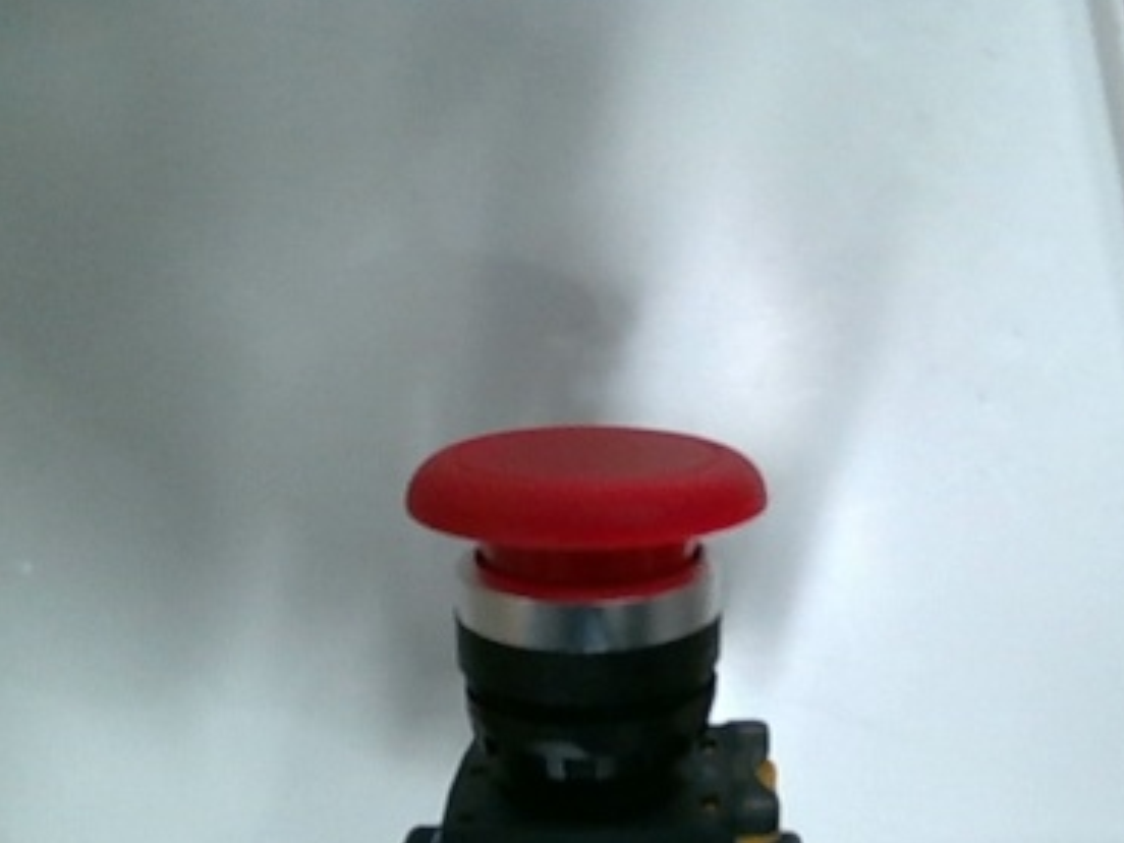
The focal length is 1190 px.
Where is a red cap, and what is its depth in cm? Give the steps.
Position in the image: (575, 511)
Opposite edges: (410, 511), (759, 511)
Size in the image = 759 − 410 = 349 px
Physical size ≈ 3.8 cm
Distance = focal length × physical size ÷ size in the image = 1190 × 3.8 ÷ 349 = 13.0 cm
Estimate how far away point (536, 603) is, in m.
0.122
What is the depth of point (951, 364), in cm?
20.2
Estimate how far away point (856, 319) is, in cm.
19.8
